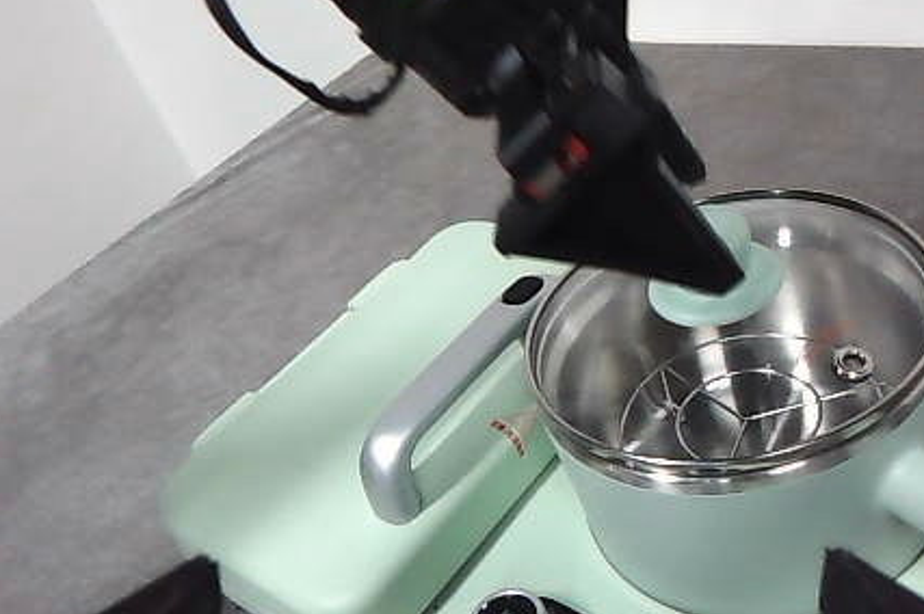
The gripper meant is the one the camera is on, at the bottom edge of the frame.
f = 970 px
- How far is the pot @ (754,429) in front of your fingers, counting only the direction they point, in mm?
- about 211 millimetres
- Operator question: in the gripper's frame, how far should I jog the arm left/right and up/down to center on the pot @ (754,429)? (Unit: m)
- right by 0.083 metres, down by 0.080 metres
